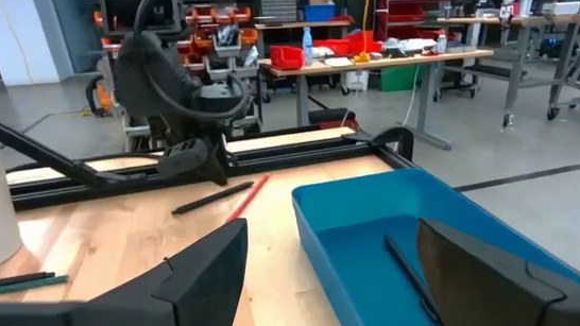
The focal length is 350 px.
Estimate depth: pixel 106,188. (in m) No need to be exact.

It's about 0.6 meters away.

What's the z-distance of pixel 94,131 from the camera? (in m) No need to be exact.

Pixel 94,131 sits about 3.3 meters away.

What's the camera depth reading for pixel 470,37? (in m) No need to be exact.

That's 3.7 meters.

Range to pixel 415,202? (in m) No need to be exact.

It's about 0.5 meters away.

